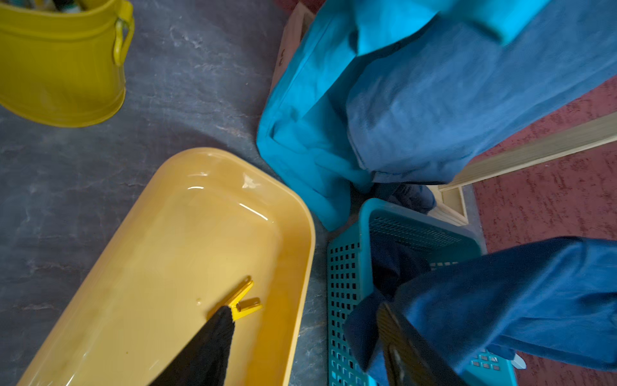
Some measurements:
Sideways, where's the yellow clothespin compared to the fingertips? Tell me briefly. Roughly 6.6 cm left.
how much further does the gripper need to advance to be level with the yellow clothespin
Tell me briefly. Approx. 9.4 cm.
